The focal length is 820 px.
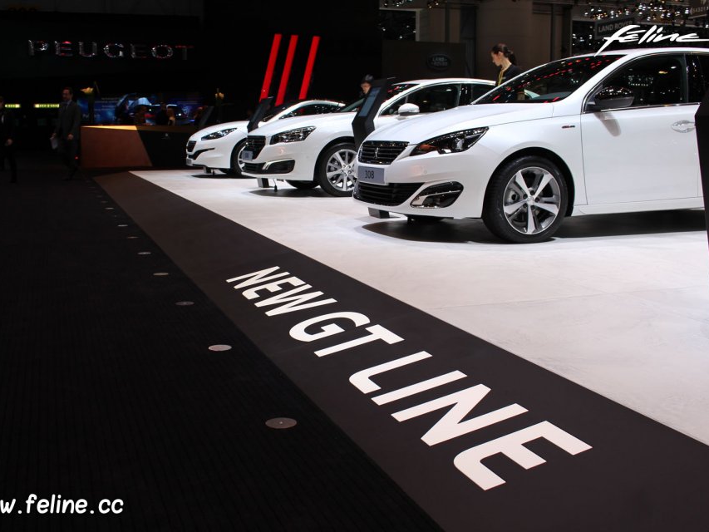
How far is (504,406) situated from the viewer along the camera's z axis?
2.68 metres

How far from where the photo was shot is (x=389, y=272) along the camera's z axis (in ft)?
16.4

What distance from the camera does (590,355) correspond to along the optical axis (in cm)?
324

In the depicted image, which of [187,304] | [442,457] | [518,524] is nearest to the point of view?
[518,524]

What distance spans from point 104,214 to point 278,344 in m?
5.60

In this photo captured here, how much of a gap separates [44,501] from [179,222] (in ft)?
18.8

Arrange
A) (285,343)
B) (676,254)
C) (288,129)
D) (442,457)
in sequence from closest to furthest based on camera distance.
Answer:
(442,457), (285,343), (676,254), (288,129)

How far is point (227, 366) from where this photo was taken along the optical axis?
3158mm

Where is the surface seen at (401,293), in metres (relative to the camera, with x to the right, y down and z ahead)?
(0.25, 0.15, 4.40)

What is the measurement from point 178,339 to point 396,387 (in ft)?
3.72

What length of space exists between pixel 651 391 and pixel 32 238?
5.35 m

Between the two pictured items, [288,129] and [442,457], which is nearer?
[442,457]

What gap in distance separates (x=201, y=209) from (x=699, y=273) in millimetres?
5285

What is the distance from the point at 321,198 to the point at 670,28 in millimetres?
31412

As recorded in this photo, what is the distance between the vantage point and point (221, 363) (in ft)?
10.5

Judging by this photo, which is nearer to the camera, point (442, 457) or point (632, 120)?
point (442, 457)

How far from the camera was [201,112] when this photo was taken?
20.5 metres

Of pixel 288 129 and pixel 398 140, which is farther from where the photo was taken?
pixel 288 129

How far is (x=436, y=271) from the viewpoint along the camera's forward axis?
5009 millimetres

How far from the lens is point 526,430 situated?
247 cm

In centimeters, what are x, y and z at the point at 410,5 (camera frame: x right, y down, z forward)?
(224, -1049, 3286)

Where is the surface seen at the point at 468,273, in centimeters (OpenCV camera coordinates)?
(68, 5, 491)

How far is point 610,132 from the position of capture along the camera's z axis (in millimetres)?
6017
